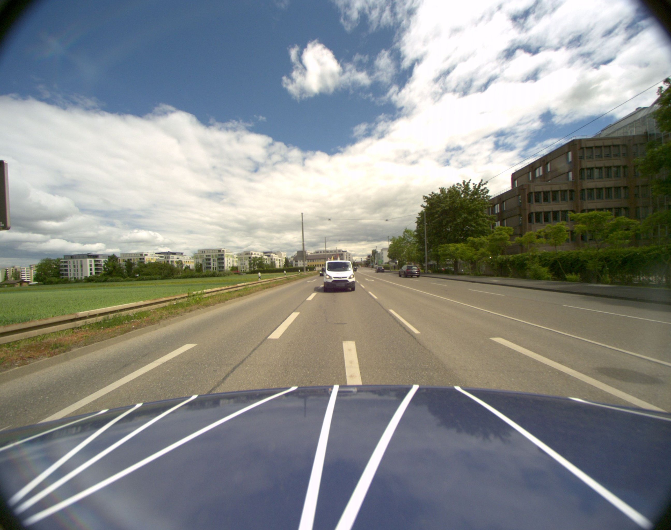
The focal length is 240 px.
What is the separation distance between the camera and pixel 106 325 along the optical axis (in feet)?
18.6

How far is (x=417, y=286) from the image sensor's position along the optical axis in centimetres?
1842

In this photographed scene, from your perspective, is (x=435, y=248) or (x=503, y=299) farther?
(x=435, y=248)

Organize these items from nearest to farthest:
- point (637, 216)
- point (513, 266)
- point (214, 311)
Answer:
point (214, 311) < point (513, 266) < point (637, 216)

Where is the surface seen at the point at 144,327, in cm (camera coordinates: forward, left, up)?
(611, 499, -155)

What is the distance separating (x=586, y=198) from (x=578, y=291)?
34968mm

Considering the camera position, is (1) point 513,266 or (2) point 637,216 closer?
(1) point 513,266

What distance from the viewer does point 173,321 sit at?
701cm

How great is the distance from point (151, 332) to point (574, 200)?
5038 centimetres

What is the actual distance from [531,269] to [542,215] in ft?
78.6

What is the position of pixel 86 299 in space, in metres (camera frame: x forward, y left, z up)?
(22.86, 24.33, -3.13)

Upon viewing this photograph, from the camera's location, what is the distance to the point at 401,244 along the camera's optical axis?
56.6 metres

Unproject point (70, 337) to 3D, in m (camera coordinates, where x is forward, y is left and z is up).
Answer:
(5.08, 5.75, -1.51)

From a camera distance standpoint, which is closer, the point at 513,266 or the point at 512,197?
the point at 513,266

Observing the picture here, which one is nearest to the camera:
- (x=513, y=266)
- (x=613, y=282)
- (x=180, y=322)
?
(x=180, y=322)

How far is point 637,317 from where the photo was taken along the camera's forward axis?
7.07 metres

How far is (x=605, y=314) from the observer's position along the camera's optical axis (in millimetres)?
7547

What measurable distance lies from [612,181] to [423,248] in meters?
27.2

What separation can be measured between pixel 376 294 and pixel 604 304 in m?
9.29

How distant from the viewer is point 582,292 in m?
11.5

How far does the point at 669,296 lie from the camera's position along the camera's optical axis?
9.51 m

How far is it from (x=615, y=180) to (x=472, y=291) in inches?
1593

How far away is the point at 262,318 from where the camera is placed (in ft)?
26.0
